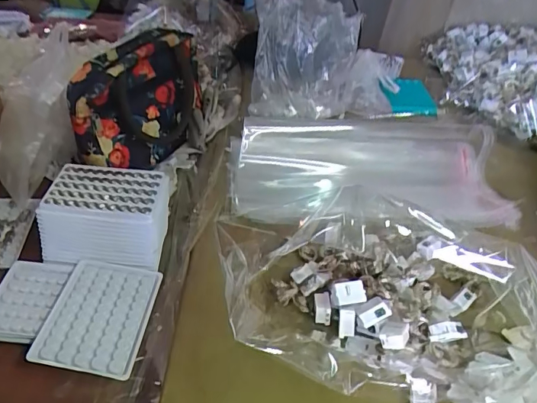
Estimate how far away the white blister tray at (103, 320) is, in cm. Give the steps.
Edges: (112, 264), (76, 371)
Physical size ≈ 11.1 cm
Size in pixels = √((112 - 76)² + (371 - 264)²) = 113 px
Focal length ≈ 450 px
Depth = focal length × physical size / size in pixels = 450 × 11.1 / 113 = 44.2 cm
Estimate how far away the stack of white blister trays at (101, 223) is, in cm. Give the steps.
Edges: (36, 215), (169, 215)
Physical size ≈ 15.2 cm
Size in pixels = 169 - 36 = 133 px
Depth = focal length × physical size / size in pixels = 450 × 15.2 / 133 = 51.4 cm
